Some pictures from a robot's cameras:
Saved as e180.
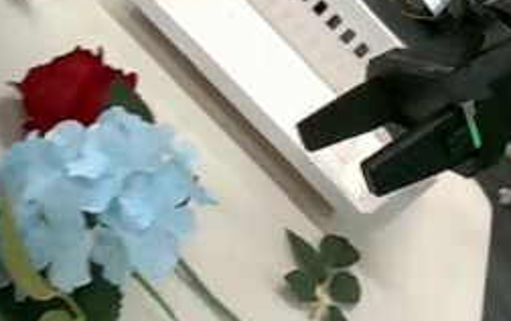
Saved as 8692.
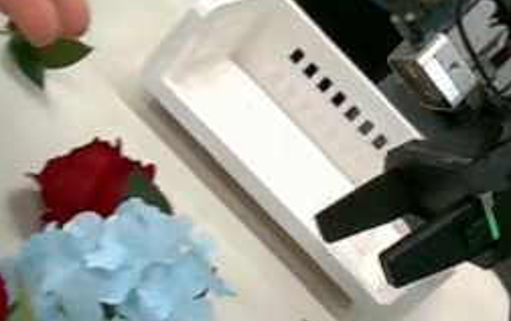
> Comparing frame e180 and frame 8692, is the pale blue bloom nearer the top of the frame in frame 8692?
no
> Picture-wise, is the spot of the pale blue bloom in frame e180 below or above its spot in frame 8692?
above
